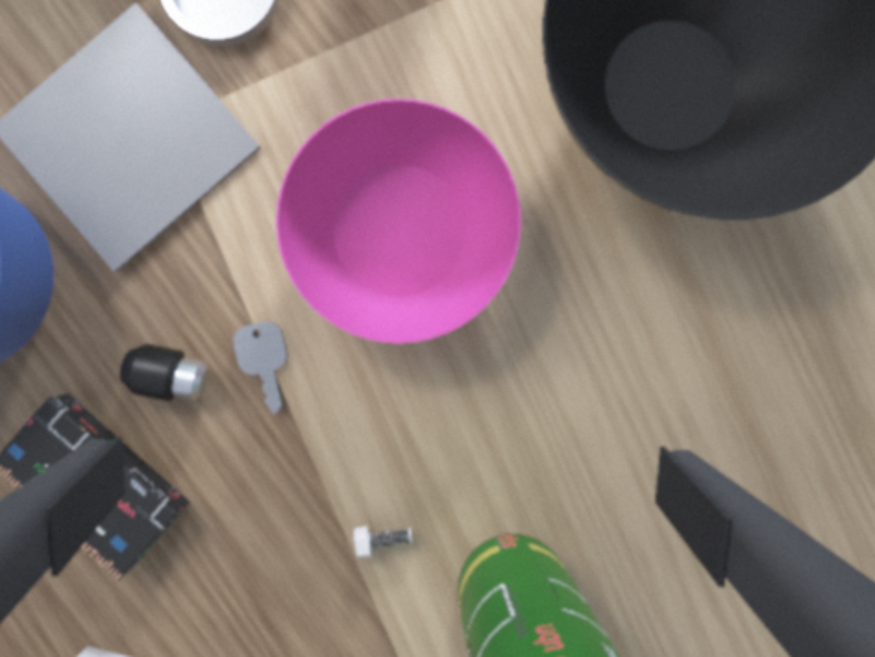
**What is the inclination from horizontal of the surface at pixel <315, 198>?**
52 degrees

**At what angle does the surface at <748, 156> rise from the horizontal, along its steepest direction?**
50 degrees

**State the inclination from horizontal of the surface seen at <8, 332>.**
80 degrees

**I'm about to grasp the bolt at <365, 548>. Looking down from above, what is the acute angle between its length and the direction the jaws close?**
10 degrees

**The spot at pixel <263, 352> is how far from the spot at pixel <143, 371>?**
0.055m

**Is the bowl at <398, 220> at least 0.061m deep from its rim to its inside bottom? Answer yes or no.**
No

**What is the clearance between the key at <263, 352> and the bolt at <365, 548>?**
0.066m

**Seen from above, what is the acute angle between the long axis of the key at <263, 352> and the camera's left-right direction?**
77 degrees

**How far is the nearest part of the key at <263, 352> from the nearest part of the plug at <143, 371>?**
0.014m

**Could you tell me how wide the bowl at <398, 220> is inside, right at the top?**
0.102m

